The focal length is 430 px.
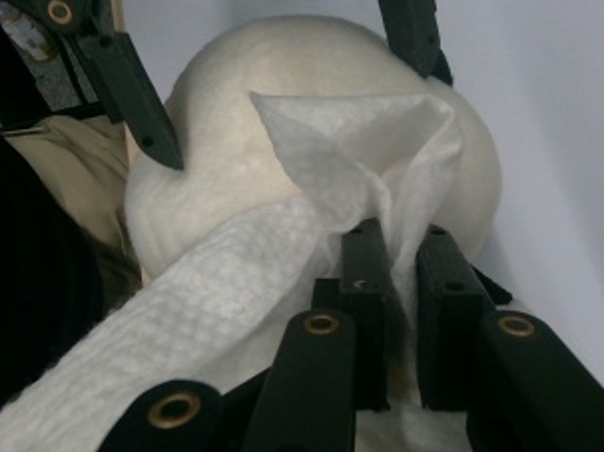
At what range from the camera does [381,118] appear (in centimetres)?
11.9

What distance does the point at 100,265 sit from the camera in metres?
0.37

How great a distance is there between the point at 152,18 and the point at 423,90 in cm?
22.1

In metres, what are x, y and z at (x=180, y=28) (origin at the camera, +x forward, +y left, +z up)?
(0.290, 0.078, 0.129)

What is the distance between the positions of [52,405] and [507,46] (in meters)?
0.29

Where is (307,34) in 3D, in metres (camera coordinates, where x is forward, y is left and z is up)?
(0.154, -0.002, 0.068)

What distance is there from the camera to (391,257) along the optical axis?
10.1 cm

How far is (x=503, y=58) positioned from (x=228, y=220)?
8.77 inches

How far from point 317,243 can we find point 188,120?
7.3 centimetres

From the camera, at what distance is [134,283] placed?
0.39 m

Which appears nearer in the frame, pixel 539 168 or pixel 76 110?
pixel 539 168

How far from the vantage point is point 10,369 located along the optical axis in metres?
0.29

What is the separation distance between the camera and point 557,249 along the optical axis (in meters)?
0.22

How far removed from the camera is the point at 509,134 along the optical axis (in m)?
0.24

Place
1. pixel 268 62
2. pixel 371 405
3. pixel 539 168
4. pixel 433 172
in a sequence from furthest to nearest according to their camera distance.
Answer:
pixel 539 168 → pixel 268 62 → pixel 433 172 → pixel 371 405

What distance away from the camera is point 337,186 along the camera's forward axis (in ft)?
0.40

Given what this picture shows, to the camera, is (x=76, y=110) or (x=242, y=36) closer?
(x=242, y=36)

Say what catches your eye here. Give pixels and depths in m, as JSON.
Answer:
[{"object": "white wipe", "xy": [325, 144], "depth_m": 0.119}, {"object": "plush", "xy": [226, 94], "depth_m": 0.152}]
